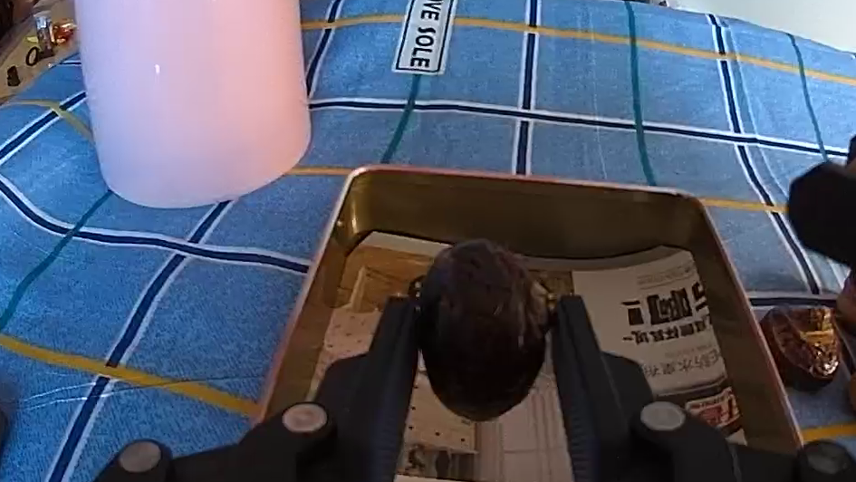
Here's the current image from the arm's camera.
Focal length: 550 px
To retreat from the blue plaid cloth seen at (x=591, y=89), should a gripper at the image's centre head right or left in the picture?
Left.
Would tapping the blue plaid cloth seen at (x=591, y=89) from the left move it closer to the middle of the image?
No.
